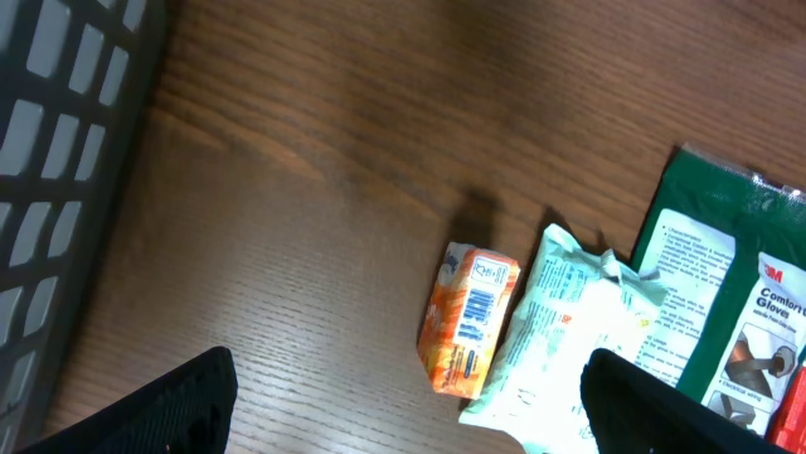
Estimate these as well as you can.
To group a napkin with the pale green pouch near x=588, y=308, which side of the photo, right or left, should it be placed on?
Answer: right
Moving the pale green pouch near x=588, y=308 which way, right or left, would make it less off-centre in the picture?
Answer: left
